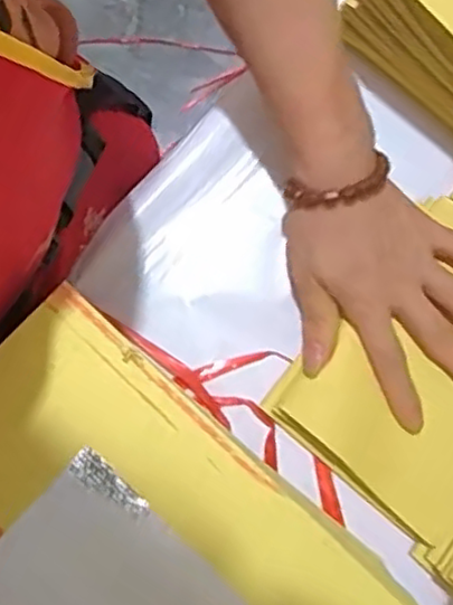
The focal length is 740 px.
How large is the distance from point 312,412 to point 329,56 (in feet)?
0.624

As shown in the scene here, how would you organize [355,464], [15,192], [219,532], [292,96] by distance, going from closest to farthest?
[15,192]
[219,532]
[292,96]
[355,464]

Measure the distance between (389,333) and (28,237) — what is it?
208 mm

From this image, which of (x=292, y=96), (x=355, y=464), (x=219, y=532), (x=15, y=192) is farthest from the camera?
(x=355, y=464)

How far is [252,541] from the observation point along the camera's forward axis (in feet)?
1.040

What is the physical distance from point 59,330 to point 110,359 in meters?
0.026

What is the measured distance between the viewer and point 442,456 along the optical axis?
42.9 cm

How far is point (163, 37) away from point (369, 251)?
1118mm

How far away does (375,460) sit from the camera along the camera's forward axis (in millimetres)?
419

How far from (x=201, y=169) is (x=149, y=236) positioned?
5.3 cm

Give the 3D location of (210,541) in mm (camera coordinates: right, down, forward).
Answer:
(-7, 97, 316)

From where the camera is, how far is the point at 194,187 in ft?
1.485

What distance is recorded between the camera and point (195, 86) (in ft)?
4.601

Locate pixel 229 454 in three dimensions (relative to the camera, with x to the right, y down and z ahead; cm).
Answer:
(0.1, 6.4, 32.5)

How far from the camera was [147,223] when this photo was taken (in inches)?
17.75

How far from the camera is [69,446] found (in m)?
0.320

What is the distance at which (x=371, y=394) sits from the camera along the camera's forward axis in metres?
0.420

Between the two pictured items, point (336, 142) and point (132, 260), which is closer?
point (336, 142)

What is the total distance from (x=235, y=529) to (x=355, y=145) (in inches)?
7.61

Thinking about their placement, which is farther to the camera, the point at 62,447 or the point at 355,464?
the point at 355,464

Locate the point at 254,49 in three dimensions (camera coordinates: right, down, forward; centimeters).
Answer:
(1.4, -12.6, 35.5)

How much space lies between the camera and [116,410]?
0.323 metres
